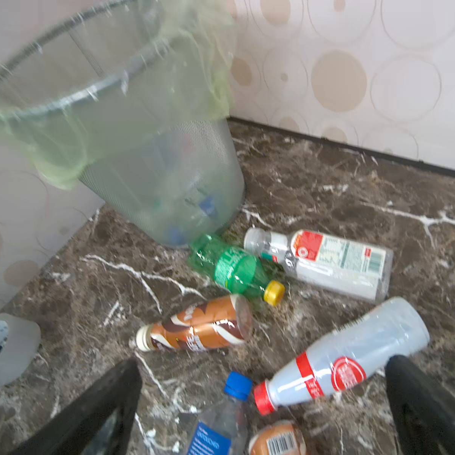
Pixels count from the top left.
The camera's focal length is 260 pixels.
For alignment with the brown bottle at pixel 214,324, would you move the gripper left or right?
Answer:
left
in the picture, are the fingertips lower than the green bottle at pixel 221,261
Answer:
Yes.
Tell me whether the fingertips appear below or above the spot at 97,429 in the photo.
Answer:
The fingertips appear above the spot at 97,429 in the photo.
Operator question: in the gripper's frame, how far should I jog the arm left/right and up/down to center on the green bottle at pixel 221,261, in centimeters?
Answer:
Go 5.9 cm to the left and 11.5 cm down.
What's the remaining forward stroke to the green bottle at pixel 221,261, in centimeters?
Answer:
That'd be 23.9 cm.
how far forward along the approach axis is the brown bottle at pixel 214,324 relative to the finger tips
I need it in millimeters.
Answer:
Looks like 167 mm.
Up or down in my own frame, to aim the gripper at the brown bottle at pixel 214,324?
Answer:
In gripper coordinates, the vertical direction toward the brown bottle at pixel 214,324 is down.
